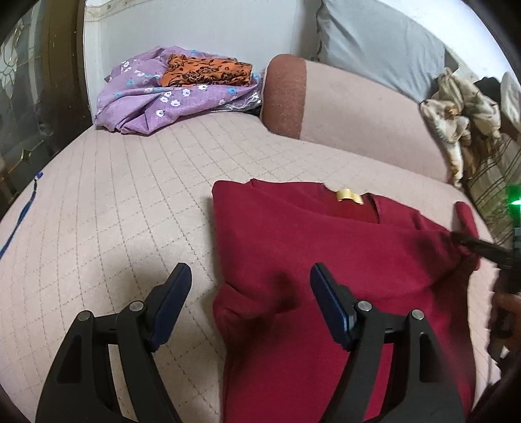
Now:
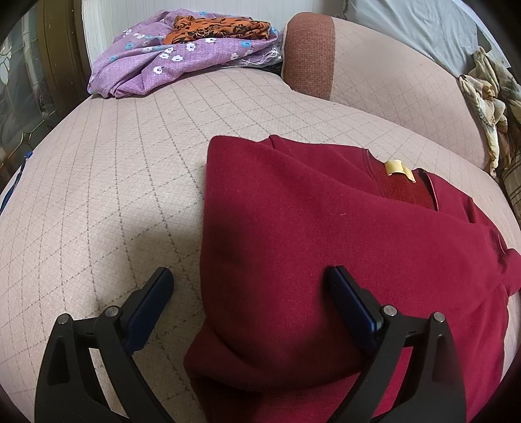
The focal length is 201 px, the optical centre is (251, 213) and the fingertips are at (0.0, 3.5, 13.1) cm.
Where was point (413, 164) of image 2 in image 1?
[364, 189]
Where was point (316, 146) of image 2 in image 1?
[283, 184]
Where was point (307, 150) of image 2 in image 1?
[277, 188]
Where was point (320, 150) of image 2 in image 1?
[286, 187]
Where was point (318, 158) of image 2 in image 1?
[285, 193]
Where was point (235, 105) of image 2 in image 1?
[223, 150]
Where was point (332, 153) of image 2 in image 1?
[295, 189]
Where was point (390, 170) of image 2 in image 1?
[340, 197]
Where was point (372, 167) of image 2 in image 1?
[325, 196]
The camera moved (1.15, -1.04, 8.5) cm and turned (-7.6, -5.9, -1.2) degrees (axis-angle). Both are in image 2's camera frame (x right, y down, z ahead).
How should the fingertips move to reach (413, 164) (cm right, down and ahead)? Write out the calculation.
Match in image 1: (364, 189)
Lens distortion: too large to triangulate
Depth ~ 21.0 cm
Right of the camera ~ 23.1 cm
Down from the camera ~ -6.9 cm
From the fingertips = (right, down, depth) - fingertips = (23.1, -6.9, 21.0) - (0.0, 3.5, 13.1) = (23.1, -10.4, 7.9) cm
If I closed now, would that point be between the fingertips? no
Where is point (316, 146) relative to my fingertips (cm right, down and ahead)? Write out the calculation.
Match in image 1: (283, 184)
Lens distortion: too large to triangulate
Depth ~ 17.6 cm
Right of the camera ~ 6.2 cm
Down from the camera ~ -6.3 cm
From the fingertips = (right, down, depth) - fingertips = (6.2, -6.3, 17.6) - (0.0, 3.5, 13.1) = (6.2, -9.8, 4.5) cm
If I closed now, would that point be between the fingertips? no
